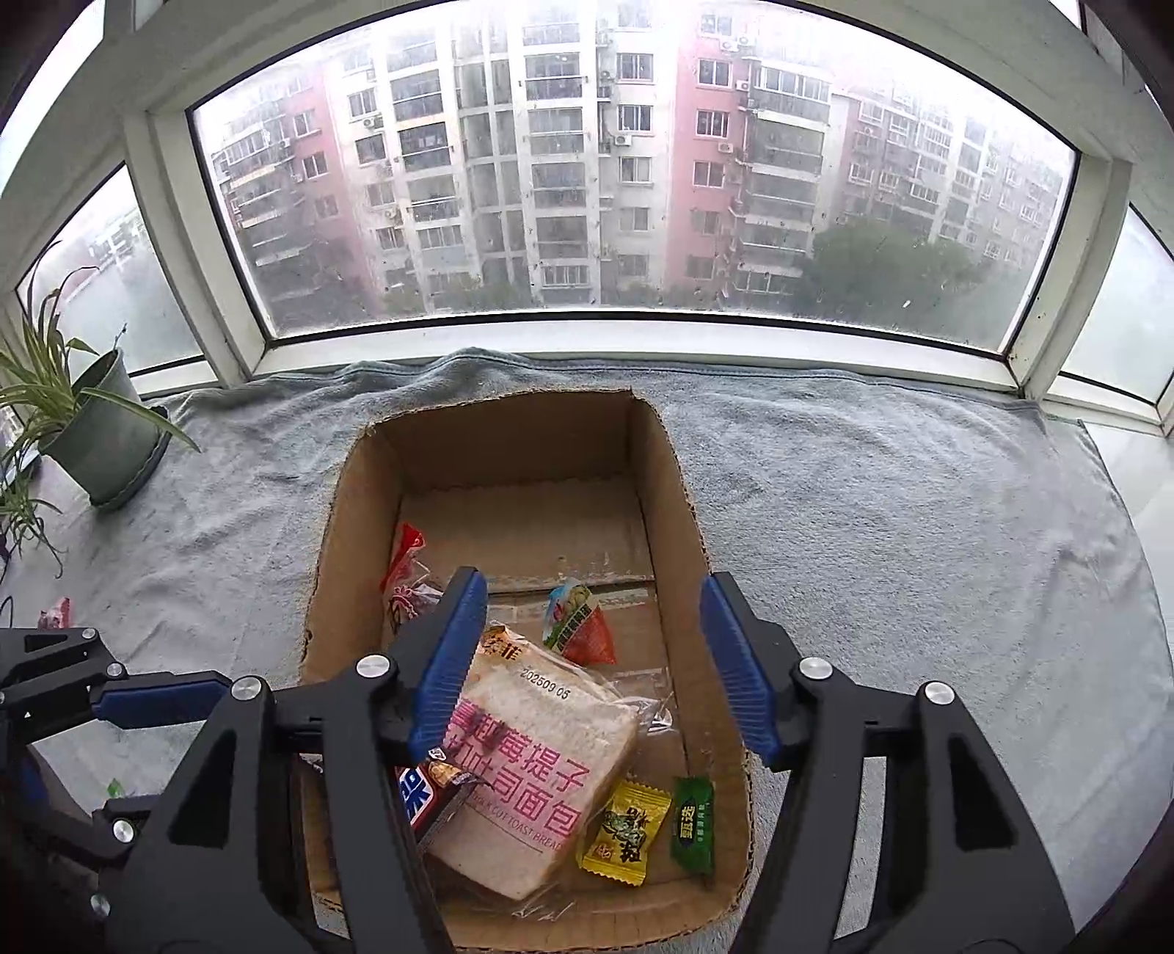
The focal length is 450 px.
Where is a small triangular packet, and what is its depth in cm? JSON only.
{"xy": [580, 624], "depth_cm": 19.6}
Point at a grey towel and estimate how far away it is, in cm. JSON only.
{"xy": [918, 514], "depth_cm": 25.5}
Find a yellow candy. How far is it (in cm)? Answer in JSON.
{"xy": [624, 826], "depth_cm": 14.4}
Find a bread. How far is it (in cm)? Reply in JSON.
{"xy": [536, 764], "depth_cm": 13.8}
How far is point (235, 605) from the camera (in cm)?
22.3
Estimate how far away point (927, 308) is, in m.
0.330
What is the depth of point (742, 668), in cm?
8.0
